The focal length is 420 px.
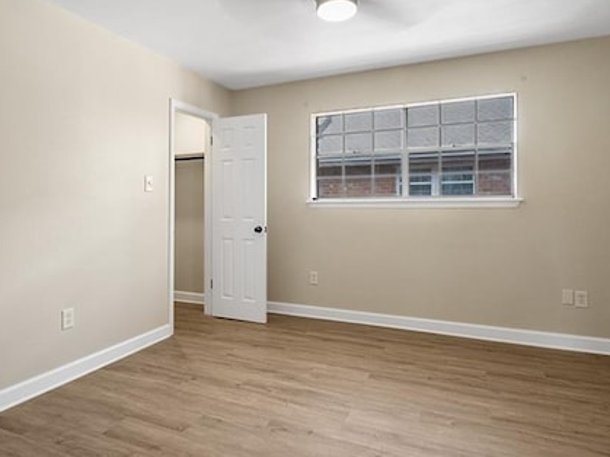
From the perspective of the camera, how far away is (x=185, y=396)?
102 inches

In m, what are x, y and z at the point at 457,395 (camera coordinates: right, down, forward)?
(0.93, 1.01, 2.69)

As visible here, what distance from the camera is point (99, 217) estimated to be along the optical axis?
9.84 feet

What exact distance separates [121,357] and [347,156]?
275cm

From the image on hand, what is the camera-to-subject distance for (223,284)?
14.3ft

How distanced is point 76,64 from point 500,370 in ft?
12.0

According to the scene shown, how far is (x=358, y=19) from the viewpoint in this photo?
9.50 feet

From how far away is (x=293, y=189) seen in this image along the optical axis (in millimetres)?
4453

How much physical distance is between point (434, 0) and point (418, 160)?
5.25ft

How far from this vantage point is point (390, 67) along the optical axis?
3970 mm

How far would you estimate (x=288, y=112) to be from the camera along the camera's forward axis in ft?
14.5

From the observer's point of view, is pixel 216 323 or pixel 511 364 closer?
pixel 511 364

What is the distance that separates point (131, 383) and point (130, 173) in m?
1.57

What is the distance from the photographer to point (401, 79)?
3.94 meters

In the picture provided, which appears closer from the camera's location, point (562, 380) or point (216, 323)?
point (562, 380)

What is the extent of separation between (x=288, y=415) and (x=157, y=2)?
2.65 m

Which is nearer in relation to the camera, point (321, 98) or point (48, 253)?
point (48, 253)

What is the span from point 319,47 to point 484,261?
2.33 m

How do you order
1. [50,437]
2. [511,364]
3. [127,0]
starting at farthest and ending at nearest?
[511,364] > [127,0] > [50,437]

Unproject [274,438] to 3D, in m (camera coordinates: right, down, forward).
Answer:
(-0.16, 1.05, 2.15)

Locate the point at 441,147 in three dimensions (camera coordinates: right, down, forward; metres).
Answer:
(1.26, -0.76, 3.90)

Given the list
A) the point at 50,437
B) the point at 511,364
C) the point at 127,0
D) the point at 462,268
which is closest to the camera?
the point at 50,437

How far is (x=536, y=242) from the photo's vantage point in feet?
11.8
